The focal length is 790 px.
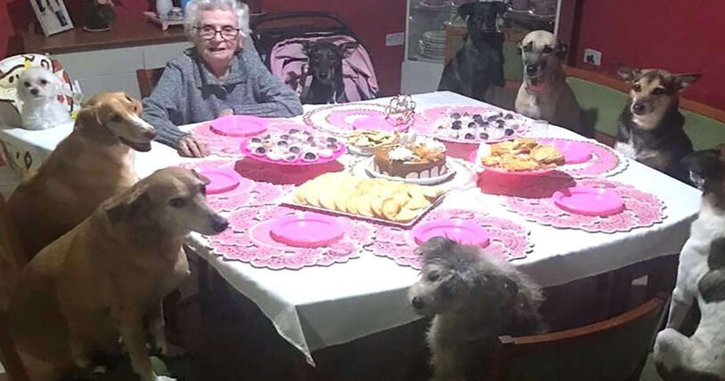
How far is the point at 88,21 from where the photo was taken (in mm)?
3539

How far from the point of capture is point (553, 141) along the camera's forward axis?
224 centimetres

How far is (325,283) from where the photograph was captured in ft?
4.76

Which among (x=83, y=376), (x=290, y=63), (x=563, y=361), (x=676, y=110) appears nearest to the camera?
(x=563, y=361)

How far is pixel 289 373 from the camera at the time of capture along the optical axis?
231 cm

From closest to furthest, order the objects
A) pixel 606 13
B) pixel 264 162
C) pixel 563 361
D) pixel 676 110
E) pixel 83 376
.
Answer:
pixel 563 361 < pixel 83 376 < pixel 264 162 < pixel 676 110 < pixel 606 13

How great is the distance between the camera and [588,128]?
2757 millimetres

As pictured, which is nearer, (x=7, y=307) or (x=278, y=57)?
(x=7, y=307)

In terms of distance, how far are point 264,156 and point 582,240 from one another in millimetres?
798

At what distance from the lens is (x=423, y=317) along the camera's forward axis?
57.4 inches

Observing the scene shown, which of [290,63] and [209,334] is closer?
[209,334]

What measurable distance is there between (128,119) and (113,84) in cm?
175

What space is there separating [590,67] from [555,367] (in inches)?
116

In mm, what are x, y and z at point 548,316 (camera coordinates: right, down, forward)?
(511, 346, 2164)

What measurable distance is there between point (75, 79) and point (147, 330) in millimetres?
1934

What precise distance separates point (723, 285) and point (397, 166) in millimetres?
761

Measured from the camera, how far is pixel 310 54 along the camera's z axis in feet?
10.3

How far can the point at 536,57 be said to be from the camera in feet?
9.14

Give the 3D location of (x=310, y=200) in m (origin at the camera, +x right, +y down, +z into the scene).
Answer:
(-0.12, 0.02, 1.76)

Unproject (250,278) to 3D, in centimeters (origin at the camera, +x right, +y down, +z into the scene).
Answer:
(-21, 16, 147)

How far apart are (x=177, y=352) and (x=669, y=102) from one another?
1.66m

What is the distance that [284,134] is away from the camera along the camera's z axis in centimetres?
213

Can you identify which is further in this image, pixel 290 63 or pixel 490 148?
pixel 290 63
